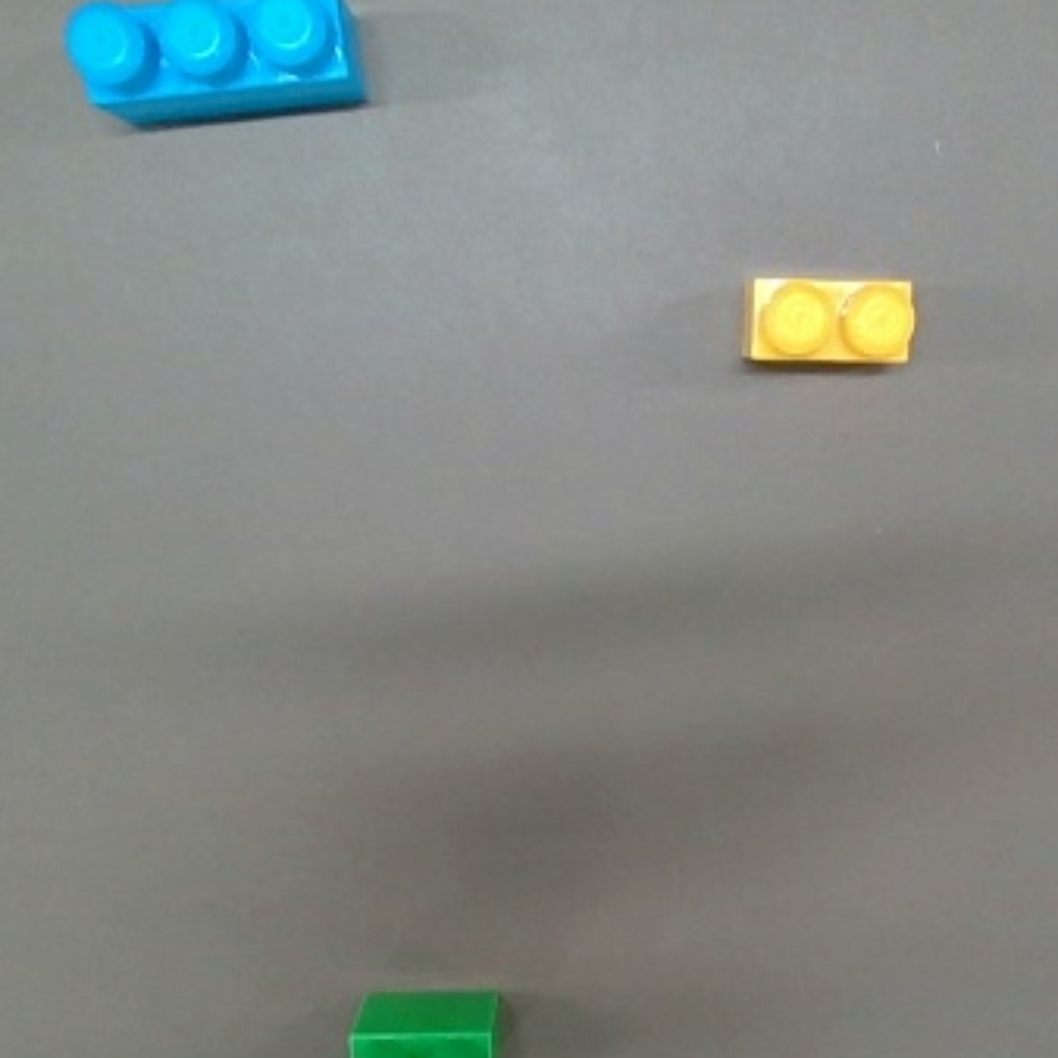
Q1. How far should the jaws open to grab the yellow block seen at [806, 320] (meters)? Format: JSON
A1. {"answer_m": 0.03}

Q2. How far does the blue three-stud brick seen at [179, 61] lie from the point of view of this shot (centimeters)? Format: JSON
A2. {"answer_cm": 42}

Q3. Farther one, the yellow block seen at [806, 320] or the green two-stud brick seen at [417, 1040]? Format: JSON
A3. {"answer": "green two-stud brick"}

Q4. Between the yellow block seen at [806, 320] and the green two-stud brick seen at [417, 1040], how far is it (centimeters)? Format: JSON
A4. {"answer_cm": 35}

